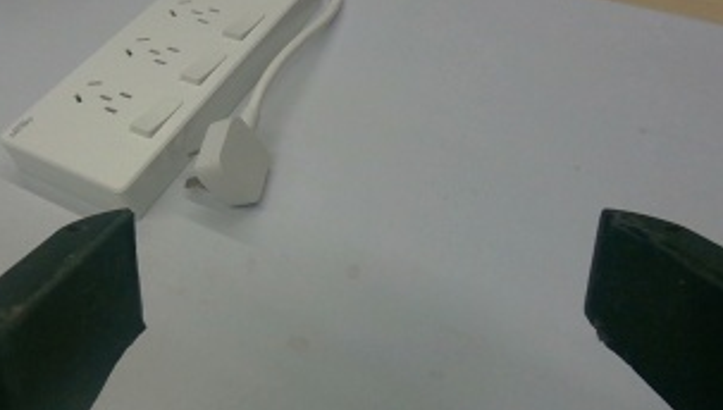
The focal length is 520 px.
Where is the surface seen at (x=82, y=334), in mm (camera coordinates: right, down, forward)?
(-40, 19, 70)

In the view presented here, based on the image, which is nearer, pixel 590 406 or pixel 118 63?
pixel 590 406

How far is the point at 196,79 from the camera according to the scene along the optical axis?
0.914ft

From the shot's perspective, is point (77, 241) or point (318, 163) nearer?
point (77, 241)

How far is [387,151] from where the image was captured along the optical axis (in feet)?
0.942

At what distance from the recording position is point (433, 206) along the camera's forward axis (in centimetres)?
26.6

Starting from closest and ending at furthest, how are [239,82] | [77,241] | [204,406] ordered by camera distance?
[77,241], [204,406], [239,82]

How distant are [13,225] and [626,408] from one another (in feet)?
0.952

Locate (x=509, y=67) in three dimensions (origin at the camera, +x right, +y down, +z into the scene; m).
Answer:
(0.091, -0.086, 0.332)

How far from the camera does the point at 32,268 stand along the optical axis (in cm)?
6.8

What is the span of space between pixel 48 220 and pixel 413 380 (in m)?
0.195

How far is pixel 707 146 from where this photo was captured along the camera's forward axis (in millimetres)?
297

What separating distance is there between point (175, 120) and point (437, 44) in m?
0.179

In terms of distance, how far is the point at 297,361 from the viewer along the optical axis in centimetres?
21.5

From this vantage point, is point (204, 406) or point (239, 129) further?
point (239, 129)

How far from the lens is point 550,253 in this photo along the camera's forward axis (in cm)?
25.2

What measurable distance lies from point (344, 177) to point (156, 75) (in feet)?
0.403

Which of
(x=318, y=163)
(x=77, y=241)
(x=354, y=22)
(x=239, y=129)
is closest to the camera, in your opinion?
(x=77, y=241)

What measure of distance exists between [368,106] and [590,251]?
142mm

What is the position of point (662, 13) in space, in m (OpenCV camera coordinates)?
(0.203, -0.131, 0.370)

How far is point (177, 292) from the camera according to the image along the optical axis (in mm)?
231

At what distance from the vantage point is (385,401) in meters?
0.207

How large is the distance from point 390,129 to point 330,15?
0.346 ft
